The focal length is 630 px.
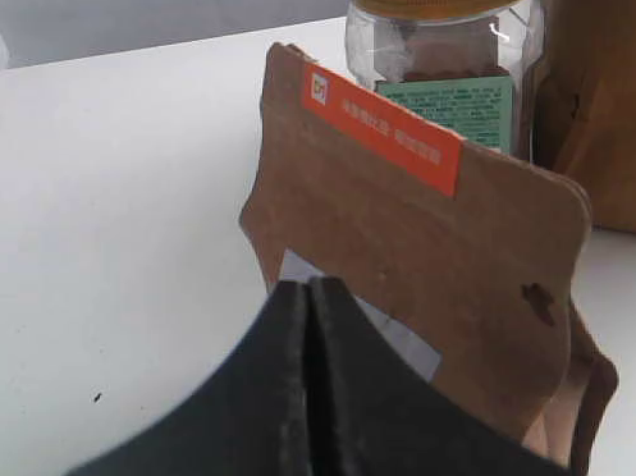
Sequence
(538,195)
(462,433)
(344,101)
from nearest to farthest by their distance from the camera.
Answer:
(462,433) < (538,195) < (344,101)

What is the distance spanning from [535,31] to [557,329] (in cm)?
16.7

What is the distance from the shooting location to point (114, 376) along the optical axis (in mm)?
332

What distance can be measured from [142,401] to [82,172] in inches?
9.07

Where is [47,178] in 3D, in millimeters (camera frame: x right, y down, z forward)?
(-208, -46, 482)

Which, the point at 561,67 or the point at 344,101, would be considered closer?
the point at 344,101

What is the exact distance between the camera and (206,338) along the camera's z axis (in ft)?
1.12

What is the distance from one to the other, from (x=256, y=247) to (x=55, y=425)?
5.57 inches

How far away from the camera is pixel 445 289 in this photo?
18.1 cm

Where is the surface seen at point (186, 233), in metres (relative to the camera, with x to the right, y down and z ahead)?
(-0.086, -0.003, 0.408)

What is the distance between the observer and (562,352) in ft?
0.50

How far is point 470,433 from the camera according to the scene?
0.07 m

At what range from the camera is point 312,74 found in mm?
184

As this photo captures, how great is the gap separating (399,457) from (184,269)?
333 mm

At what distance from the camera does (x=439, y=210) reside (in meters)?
0.17

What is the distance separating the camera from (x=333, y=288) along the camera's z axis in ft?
0.38

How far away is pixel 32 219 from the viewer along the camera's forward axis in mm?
446

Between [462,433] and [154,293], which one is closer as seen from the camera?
[462,433]

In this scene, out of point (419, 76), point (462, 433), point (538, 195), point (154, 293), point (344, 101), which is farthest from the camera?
point (154, 293)

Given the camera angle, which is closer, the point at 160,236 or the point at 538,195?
the point at 538,195

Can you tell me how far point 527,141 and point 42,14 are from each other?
0.73 metres

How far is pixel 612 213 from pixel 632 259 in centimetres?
2.6

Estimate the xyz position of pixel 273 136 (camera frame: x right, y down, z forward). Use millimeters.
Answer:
(-16, -37, 226)
